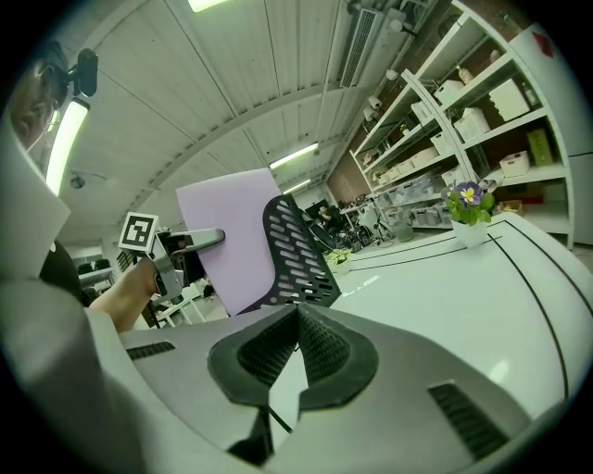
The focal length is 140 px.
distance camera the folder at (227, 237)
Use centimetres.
Around 28.0 cm
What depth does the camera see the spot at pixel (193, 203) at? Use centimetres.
Around 26.1 cm
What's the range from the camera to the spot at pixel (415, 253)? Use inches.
Around 13.7 in
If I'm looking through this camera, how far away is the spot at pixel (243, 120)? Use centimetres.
Around 170.2 cm
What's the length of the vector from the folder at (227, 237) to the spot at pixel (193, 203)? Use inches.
Around 4.4 in
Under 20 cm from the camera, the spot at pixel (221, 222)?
No
